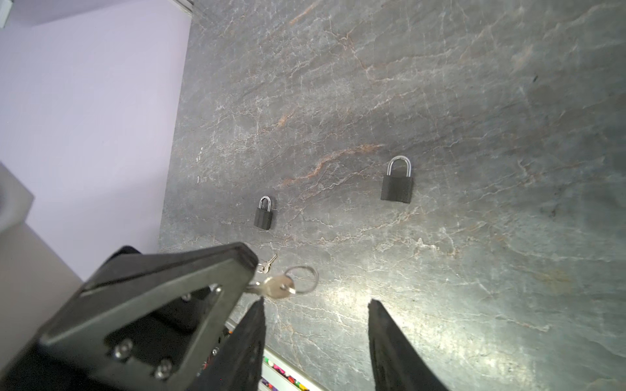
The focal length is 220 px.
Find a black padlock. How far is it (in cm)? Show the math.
Location: (396, 185)
Edge pixels: (395, 201), (401, 155)
Size in pixels = √((401 − 395)² + (201 − 155)²) = 46 px
Real size ≈ 5.2 cm
Distance from the camera = focal length × real size ÷ size in pixels = 220 × 5.2 ÷ 46 = 24.9 cm
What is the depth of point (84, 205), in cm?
52.0
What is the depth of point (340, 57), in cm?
32.3
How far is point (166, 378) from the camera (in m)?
0.106
